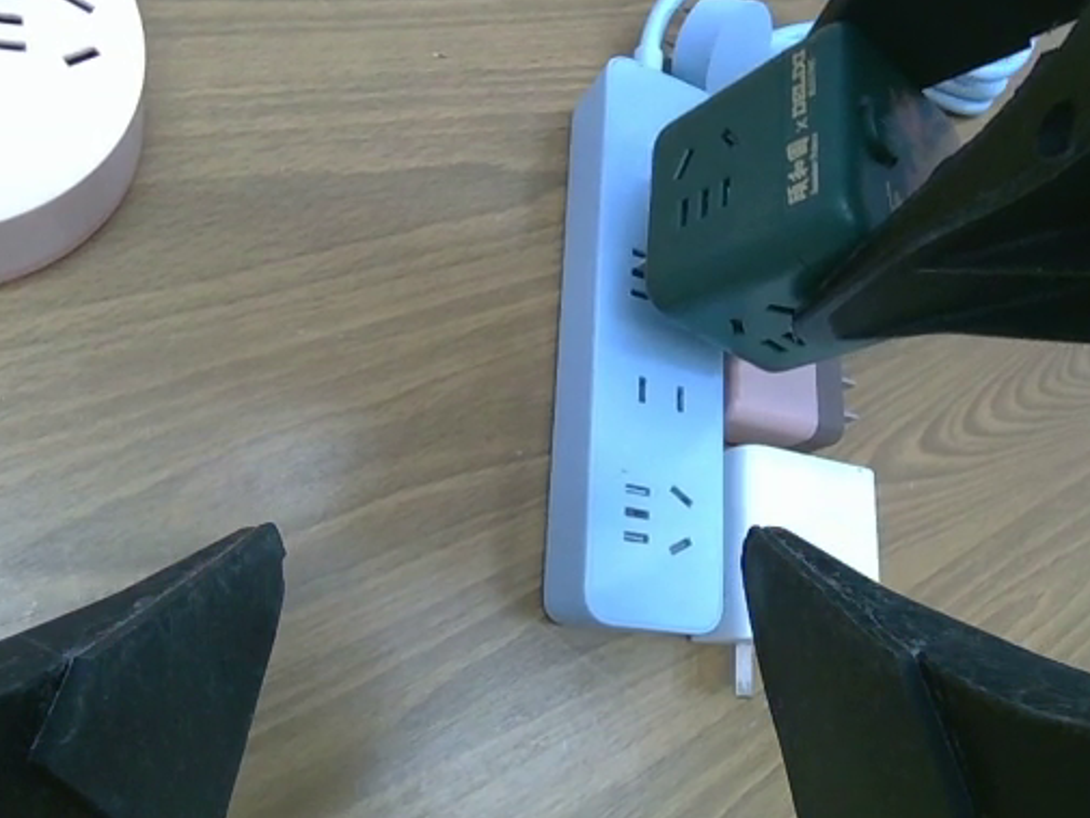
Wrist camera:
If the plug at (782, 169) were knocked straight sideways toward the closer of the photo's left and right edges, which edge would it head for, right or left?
right
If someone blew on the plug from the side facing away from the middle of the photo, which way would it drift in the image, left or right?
left
